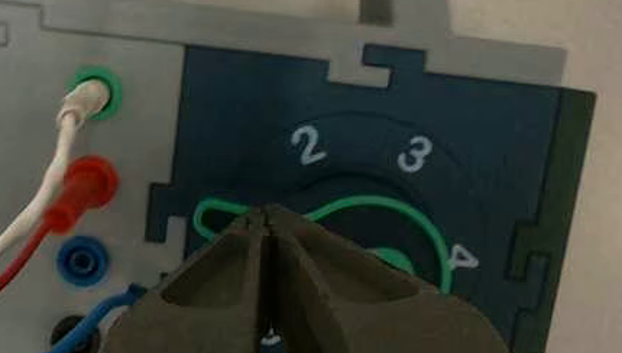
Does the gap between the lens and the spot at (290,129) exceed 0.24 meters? nope
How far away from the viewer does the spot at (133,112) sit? 0.157 meters
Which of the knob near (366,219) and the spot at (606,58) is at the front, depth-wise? the knob near (366,219)
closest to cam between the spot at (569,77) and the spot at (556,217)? the spot at (556,217)
